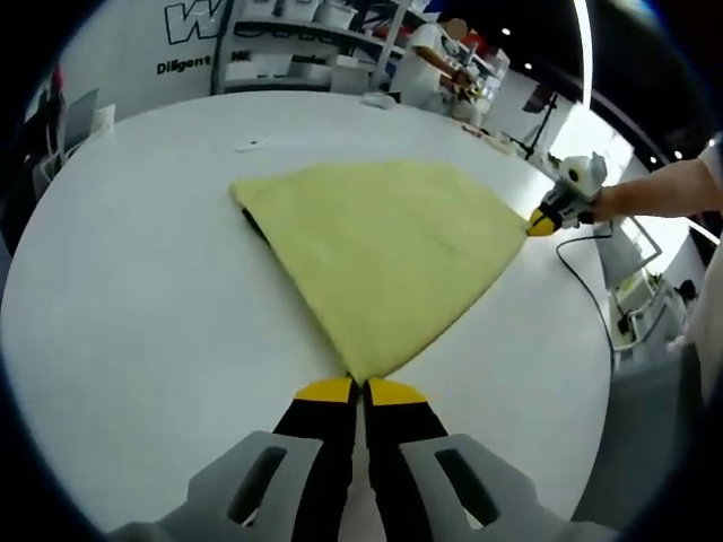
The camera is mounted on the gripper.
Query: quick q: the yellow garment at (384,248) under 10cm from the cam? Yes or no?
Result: No
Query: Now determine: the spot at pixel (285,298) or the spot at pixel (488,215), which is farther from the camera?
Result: The spot at pixel (488,215)
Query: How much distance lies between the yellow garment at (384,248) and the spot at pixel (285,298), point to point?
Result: 8.7cm
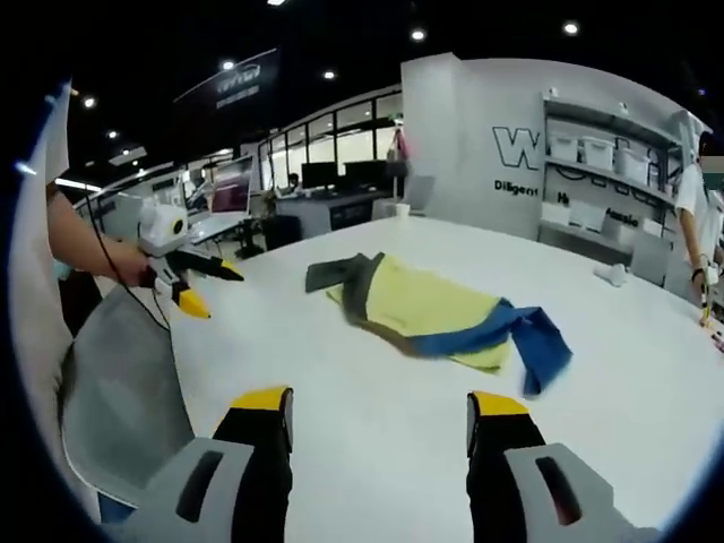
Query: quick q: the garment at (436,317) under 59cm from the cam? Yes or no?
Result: Yes
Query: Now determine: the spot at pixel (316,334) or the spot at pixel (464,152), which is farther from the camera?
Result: The spot at pixel (464,152)
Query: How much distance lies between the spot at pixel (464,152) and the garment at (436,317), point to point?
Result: 262.2cm
